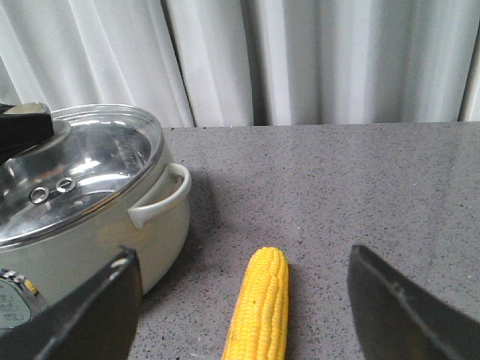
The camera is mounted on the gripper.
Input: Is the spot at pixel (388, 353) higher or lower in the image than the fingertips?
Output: Lower.
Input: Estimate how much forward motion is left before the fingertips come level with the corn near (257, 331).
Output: 13.0 cm.
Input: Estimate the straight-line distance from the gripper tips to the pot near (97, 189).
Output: 41.5 cm.
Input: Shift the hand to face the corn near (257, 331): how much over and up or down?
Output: 1.3 cm right / 15.0 cm down.
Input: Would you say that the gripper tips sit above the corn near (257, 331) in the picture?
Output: Yes.
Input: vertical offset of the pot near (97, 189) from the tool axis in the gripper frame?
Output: 12.1 cm down.
